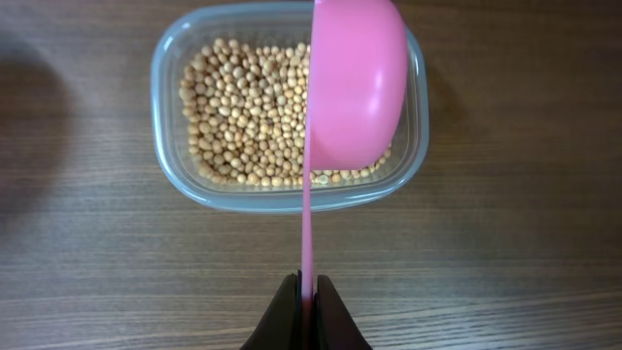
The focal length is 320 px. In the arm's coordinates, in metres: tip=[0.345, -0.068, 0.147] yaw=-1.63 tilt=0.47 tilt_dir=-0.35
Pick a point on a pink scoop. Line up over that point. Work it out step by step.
Pink scoop: pixel (360, 52)
Spot straight below the gripper: (280, 221)
Error right in the picture ≈ 0.018 m
Error up in the picture ≈ 0.074 m
Picture right, in the arm's axes = (cos(yaw), sin(yaw)) = (cos(-1.63), sin(-1.63)) = (-0.059, -0.998)
Picture up, in the arm's axes = (-sin(yaw), cos(yaw)) = (0.998, -0.059)
Move = error right × picture right + error up × picture up = 0.018 × (-0.059, -0.998) + 0.074 × (0.998, -0.059) = (0.073, -0.022) m
Target = tip + move = (0.345, -0.068) + (0.073, -0.022) = (0.418, -0.090) m
Length of the move = √(0.073² + (-0.022)²) = 0.076 m
Lined up already (within 0.02 m)? 0.076 ≥ 0.02, so no
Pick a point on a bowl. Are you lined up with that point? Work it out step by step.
Bowl: pixel (262, 23)
Spot straight below the gripper: (280, 221)
Error right in the picture ≈ -0.014 m
Error up in the picture ≈ 0.125 m
Picture right, in the arm's axes = (cos(yaw), sin(yaw)) = (cos(-1.63), sin(-1.63)) = (-0.059, -0.998)
Picture up, in the arm's axes = (-sin(yaw), cos(yaw)) = (0.998, -0.059)
Move = error right × picture right + error up × picture up = -0.014 × (-0.059, -0.998) + 0.125 × (0.998, -0.059) = (0.126, 0.007) m
Target = tip + move = (0.345, -0.068) + (0.126, 0.007) = (0.471, -0.061) m
Length of the move = √(0.126² + 0.007²) = 0.126 m
Lined up (within 0.02 m)? 0.126 ≥ 0.02, so no
